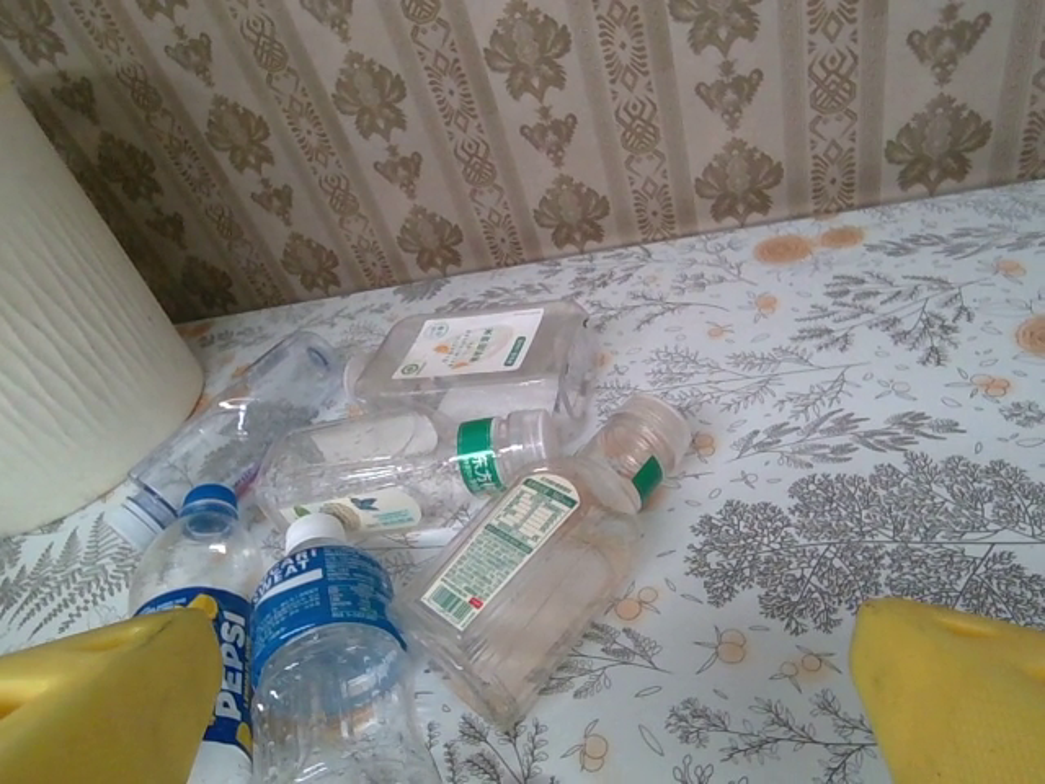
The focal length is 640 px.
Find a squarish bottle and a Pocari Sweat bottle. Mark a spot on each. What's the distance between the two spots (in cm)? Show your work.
Squarish bottle: at (498, 608), depth ≈ 24.2 cm
Pocari Sweat bottle: at (332, 662), depth ≈ 24.5 cm
Gap in the image plane ≈ 6.8 cm
Depth gap = 24.5 - 24.2 = 0.3 cm
Straight-line distance = √(gap in the image plane² + depth gap²) = √(6.8² + 0.3²) = 6.8 cm
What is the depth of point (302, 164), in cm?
58.6
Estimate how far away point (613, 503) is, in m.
0.274
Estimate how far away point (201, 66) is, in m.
0.542
